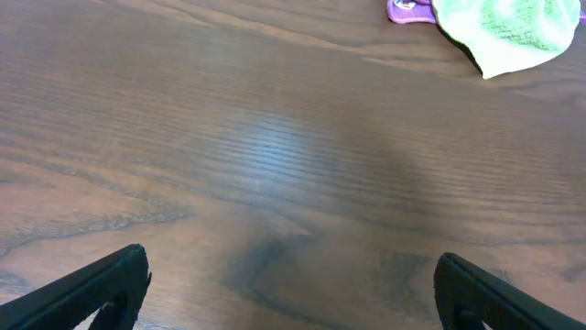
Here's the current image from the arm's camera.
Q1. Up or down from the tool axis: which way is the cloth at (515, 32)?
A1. up

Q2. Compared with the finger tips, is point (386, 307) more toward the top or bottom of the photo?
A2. bottom

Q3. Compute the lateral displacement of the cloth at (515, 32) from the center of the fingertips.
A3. right by 0.234 m

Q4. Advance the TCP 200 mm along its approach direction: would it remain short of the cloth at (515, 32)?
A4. yes

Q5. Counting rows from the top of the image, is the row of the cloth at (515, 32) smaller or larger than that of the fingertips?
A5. smaller

